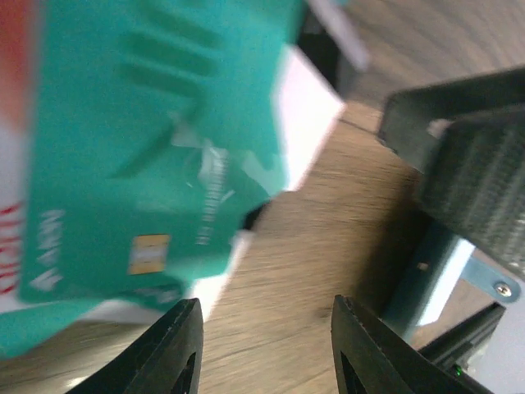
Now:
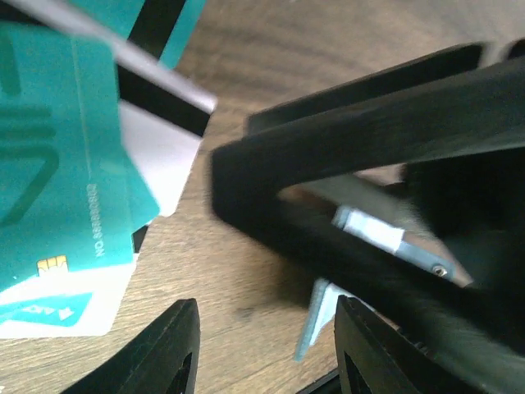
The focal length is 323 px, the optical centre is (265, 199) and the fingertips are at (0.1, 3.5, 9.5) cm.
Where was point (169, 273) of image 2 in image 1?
[272, 260]
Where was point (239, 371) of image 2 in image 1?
[301, 374]
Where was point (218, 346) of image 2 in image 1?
[293, 347]
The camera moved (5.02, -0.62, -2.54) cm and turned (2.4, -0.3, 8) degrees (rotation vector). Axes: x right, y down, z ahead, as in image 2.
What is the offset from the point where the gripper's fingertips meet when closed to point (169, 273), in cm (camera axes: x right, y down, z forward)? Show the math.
Same point in image 1: (272, 260)
Lens distortion: small
With the camera's turn undone = (272, 260) rotated by (-2.4, 0.3, -8) degrees = (283, 272)
Parallax in x = 283 - 169 = 114 px
Pixels from centre = 283 - 265 = 18 px
Depth = (focal length * move right - pixels from centre * move ahead) / parallax = (323 * 5.02 - 18 * (-2.54)) / 114 = (1621.46 - (-45.72)) / 114 = 1667.18 / 114 = 14.6 cm
Right of the camera = (x - centre x) * depth / focal length = (169 - 265) * 14.6 / 323 = -4.3 cm
Down from the camera = (y - centre y) * depth / focal length = (273 - 199) * 14.6 / 323 = 3.3 cm
From the fingertips = (right, down, depth) - fingertips = (-4.3, 3.3, 14.6) - (0.1, 3.5, 9.5) = (-4.4, -0.2, 5.1) cm
If I closed now, would that point be between the fingertips? no
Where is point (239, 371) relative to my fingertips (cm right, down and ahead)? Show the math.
Same point in image 1: (301, 374)
Lens distortion: small
With the camera's turn undone = (301, 374) rotated by (-2.4, 0.3, -8) degrees = (329, 385)
Parallax in x = 329 - 239 = 90 px
Pixels from centre = 329 - 265 = 64 px
Depth = (focal length * move right - pixels from centre * move ahead) / parallax = (323 * 5.02 - 64 * (-2.54)) / 90 = (1621.46 - (-162.56)) / 90 = 1784.02 / 90 = 19.8 cm
Right of the camera = (x - centre x) * depth / focal length = (239 - 265) * 19.8 / 323 = -1.6 cm
Down from the camera = (y - centre y) * depth / focal length = (371 - 199) * 19.8 / 323 = 10.5 cm
From the fingertips = (right, down, depth) - fingertips = (-1.6, 10.5, 19.8) - (0.1, 3.5, 9.5) = (-1.7, 7.0, 10.3) cm
If I closed now, would that point be between the fingertips? no
